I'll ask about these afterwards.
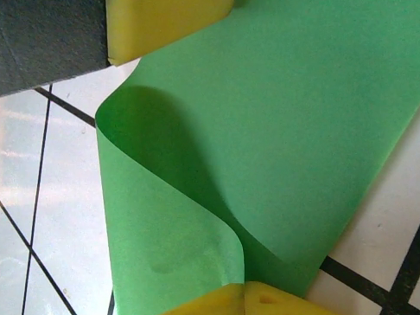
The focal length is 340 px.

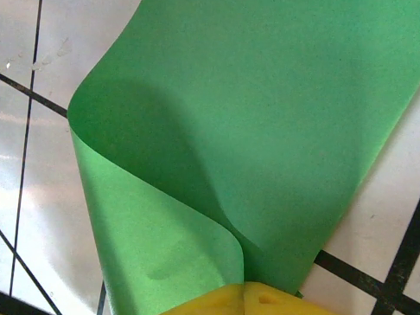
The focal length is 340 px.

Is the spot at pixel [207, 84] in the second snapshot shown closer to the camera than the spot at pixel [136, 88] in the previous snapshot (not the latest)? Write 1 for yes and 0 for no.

1

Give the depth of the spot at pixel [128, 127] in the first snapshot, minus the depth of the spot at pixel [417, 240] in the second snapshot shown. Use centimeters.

6.2

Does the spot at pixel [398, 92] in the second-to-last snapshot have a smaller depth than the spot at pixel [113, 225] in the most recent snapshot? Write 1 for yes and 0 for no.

1

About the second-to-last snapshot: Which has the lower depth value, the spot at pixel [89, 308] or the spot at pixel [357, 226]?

spot at pixel [357, 226]

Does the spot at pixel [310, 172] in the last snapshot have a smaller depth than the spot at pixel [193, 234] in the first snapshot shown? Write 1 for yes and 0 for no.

1

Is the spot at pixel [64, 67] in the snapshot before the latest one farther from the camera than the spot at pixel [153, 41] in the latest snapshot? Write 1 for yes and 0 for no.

0

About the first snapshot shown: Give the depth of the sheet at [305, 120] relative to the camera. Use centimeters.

8.4

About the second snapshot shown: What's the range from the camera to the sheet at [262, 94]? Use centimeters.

9.0

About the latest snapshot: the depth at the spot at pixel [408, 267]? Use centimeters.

6.5

